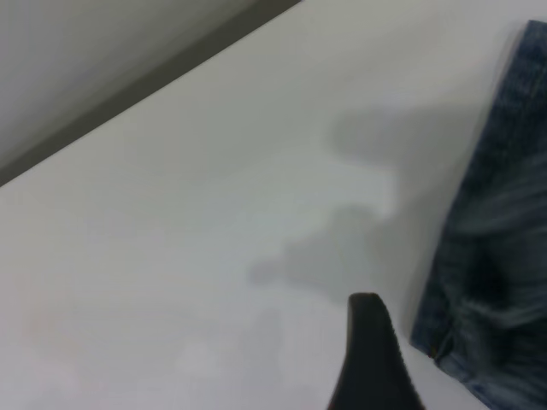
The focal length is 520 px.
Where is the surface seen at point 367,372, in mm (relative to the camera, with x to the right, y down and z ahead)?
(15, 28, 91)

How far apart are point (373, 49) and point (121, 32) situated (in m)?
0.201

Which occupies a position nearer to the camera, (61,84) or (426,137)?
(426,137)

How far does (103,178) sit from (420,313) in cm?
22.0

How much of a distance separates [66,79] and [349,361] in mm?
394

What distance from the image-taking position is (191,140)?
1.100 feet

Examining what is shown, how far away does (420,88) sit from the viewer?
0.968 ft

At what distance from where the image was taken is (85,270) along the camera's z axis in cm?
35.2

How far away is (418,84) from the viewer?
11.63 inches

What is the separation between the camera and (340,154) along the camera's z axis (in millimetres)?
306

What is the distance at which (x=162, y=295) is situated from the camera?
0.334 meters

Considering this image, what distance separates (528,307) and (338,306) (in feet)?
0.323

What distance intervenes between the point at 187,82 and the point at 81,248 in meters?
0.132

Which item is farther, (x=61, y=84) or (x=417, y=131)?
(x=61, y=84)

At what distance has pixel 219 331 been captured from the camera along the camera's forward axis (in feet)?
1.051

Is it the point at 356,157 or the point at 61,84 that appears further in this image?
the point at 61,84

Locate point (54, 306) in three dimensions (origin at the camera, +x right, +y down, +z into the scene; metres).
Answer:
(-0.152, 0.065, 0.358)

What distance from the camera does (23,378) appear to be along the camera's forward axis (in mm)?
362

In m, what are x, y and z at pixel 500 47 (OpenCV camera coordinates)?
(0.119, -0.088, 0.284)

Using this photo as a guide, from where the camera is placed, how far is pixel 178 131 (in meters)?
0.339

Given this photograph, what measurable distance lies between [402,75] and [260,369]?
0.190 m
